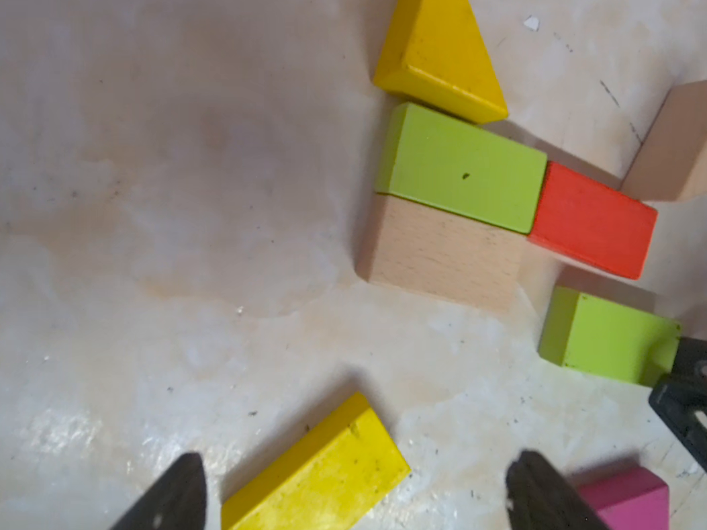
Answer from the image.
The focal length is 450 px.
Q: What gripper opening do I need for the tan block at pixel (446, 256) (centimeters)? Format: JSON
A: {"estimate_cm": 3}
Q: Can you estimate how wide the red block at pixel (593, 225) actually is (centimeters)? Format: JSON
A: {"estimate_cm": 3}
